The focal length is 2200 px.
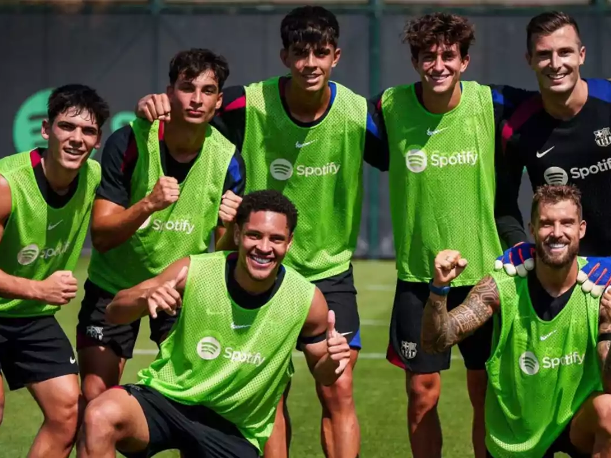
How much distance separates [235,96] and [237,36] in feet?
66.8

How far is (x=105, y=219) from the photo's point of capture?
478 inches

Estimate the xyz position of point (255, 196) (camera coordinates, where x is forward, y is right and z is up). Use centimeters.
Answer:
(1150, -26, 17)

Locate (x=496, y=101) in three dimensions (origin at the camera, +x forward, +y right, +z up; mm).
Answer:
(12743, 1110, 742)

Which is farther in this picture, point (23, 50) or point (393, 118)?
point (23, 50)

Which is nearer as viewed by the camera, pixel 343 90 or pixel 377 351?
pixel 343 90

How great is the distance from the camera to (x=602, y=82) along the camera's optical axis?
12587 millimetres

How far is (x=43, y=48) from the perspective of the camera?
3392cm

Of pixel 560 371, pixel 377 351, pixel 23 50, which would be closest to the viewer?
pixel 560 371

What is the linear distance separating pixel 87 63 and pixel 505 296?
23.0 m

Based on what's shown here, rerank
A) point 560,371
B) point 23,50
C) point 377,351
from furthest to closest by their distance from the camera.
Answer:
point 23,50
point 377,351
point 560,371

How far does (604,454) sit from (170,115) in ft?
10.5

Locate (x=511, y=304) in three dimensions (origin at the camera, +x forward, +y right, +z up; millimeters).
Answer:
(11469, 1073, -396)

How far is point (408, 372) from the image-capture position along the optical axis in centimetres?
1293

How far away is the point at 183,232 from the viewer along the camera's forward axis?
41.3ft

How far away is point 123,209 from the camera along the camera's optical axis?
1229 cm

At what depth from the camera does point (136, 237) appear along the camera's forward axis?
1263 centimetres

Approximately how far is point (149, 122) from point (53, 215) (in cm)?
75

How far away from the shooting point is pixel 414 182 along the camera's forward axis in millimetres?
12718

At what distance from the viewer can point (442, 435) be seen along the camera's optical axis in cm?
1555

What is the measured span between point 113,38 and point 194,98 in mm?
21763

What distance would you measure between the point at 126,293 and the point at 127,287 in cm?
131
